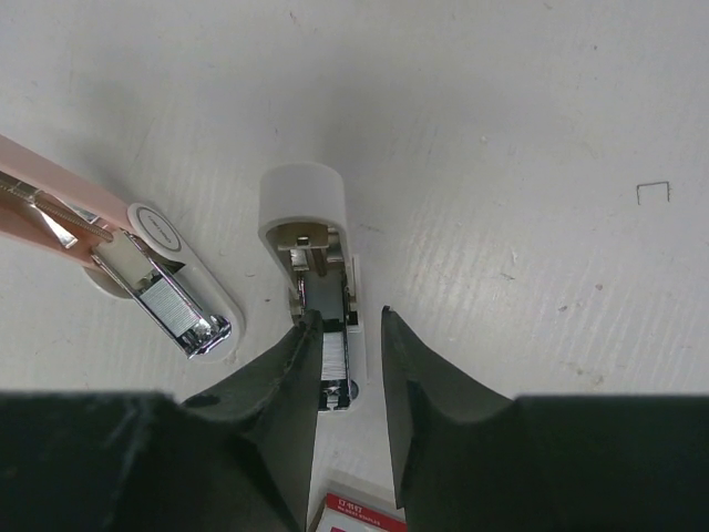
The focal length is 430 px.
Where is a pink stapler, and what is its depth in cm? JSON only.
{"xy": [131, 252], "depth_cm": 15.3}
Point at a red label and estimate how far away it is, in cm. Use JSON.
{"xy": [346, 507], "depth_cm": 17.9}
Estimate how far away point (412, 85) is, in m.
0.165
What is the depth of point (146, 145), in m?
0.167
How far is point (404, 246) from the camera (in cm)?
17.2
